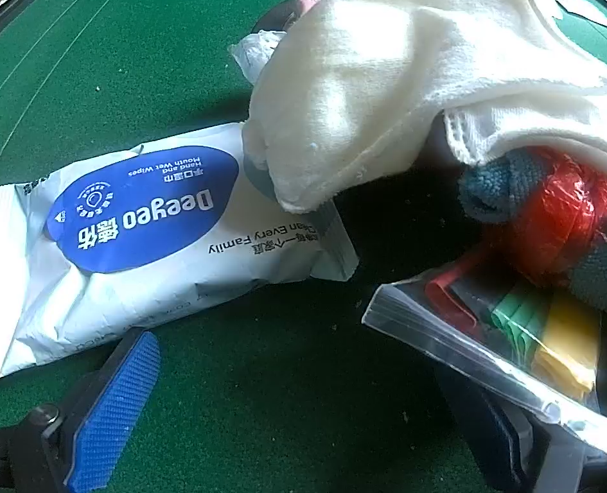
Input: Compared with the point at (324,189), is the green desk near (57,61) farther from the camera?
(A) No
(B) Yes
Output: B
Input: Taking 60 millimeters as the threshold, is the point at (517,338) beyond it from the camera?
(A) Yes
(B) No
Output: A
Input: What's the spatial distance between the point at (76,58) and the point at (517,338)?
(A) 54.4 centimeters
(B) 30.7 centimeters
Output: B
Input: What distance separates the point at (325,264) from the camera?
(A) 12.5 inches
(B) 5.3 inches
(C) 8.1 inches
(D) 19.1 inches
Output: B
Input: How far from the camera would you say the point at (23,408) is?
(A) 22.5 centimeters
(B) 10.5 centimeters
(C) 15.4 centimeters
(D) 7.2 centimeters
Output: B
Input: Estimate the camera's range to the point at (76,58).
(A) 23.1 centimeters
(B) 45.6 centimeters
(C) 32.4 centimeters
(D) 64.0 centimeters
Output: A
